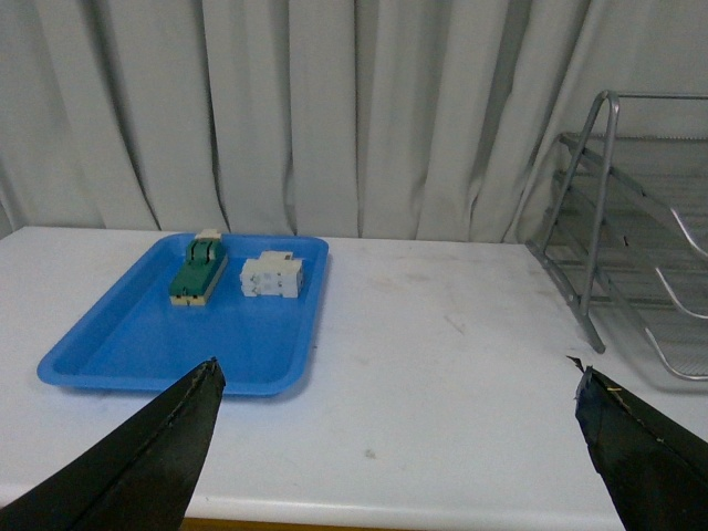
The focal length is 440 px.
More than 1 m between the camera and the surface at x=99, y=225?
Nope
